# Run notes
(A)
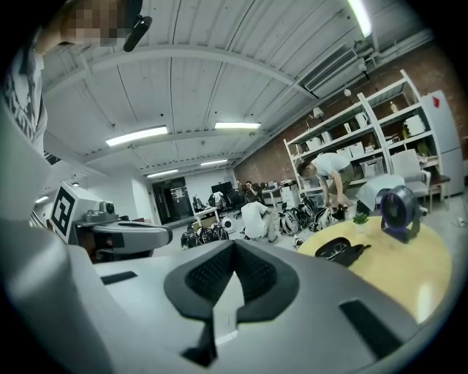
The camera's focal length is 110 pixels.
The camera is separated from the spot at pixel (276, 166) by 387 centimetres.
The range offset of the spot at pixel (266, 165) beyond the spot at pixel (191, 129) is 176 centimetres.
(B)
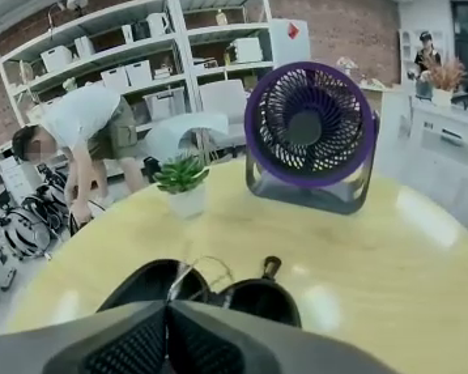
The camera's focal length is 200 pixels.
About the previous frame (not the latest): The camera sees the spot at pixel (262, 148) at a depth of 433 centimetres.
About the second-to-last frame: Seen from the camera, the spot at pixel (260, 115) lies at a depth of 275 centimetres.
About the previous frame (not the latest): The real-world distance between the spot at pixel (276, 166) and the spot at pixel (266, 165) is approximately 54 centimetres.
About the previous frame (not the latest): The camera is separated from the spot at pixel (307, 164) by 145 centimetres.
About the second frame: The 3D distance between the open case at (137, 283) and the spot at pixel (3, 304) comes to 163 centimetres.
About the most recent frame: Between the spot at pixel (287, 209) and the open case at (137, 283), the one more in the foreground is the open case at (137, 283).
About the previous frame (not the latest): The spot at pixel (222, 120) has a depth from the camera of 258 centimetres.
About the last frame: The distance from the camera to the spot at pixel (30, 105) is 140 centimetres.
